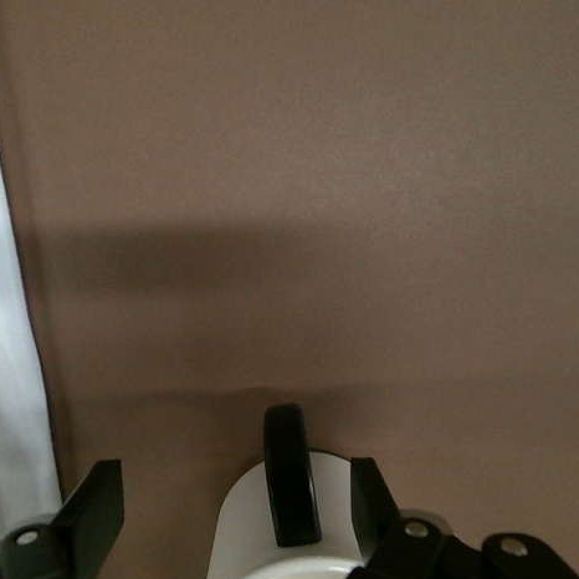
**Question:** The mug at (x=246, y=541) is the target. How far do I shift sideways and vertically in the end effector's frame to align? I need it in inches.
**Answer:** It's 0.1 inches right and 1.3 inches down in the gripper's frame.

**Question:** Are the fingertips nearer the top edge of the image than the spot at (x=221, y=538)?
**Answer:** Yes.

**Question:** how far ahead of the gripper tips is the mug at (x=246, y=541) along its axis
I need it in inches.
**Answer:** Around 0.6 inches to go.

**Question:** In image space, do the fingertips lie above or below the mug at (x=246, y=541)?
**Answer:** In the photo, the fingertips are above the mug at (x=246, y=541).

